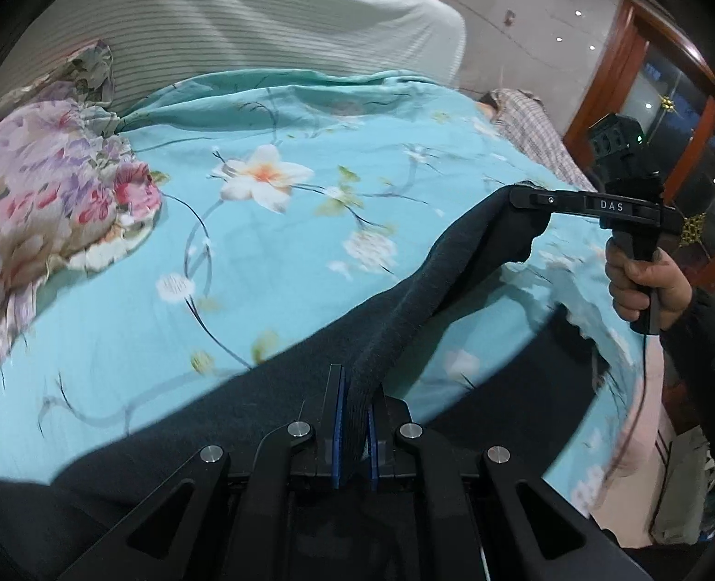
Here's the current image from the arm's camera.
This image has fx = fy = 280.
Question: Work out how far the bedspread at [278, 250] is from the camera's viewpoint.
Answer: roughly 252mm

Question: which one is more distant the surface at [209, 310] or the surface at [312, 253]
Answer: the surface at [312, 253]

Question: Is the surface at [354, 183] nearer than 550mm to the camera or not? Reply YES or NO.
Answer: YES

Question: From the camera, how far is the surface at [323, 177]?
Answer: roughly 319mm

